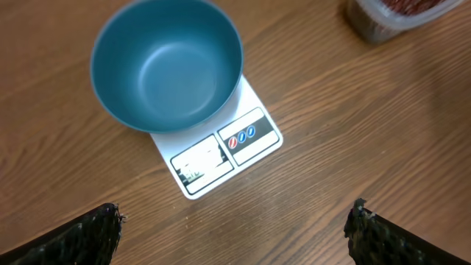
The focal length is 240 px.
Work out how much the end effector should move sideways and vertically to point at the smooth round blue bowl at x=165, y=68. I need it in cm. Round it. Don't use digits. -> left: ten centimetres, then up: one centimetre
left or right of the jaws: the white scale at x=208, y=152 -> left
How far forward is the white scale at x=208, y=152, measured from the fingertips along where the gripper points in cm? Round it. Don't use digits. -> twenty centimetres
